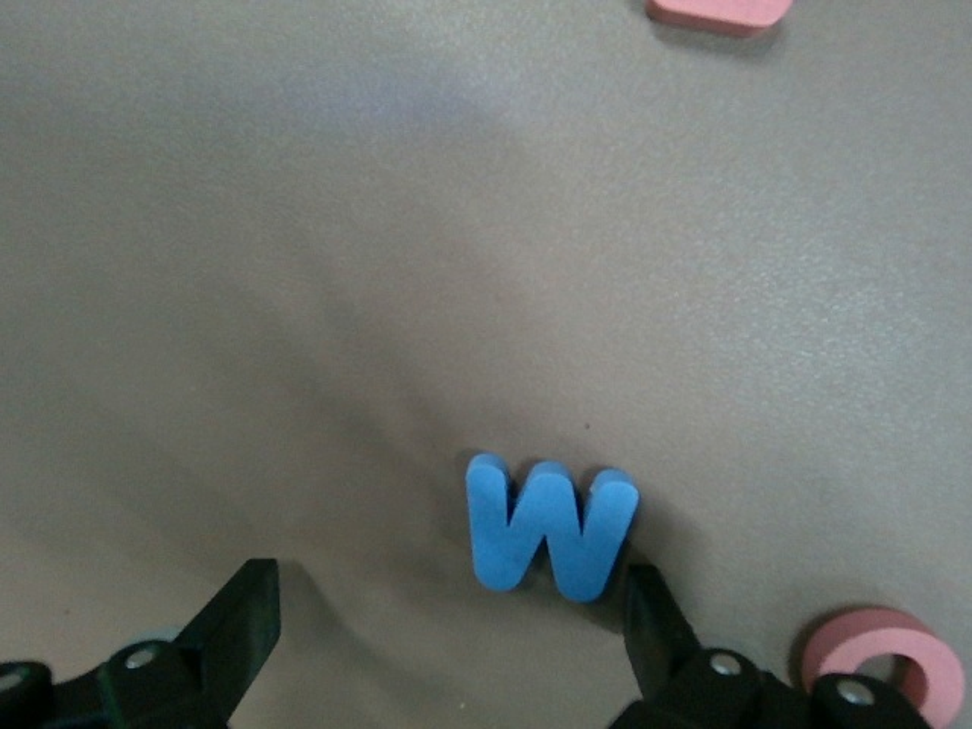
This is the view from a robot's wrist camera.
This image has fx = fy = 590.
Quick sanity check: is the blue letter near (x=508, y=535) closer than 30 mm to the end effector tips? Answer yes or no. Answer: No.
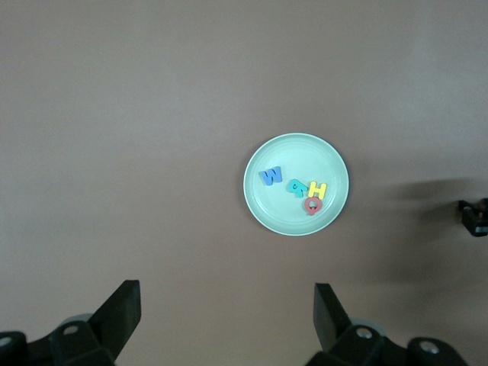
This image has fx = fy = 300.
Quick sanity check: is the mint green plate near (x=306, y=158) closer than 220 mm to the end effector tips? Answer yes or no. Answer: No.
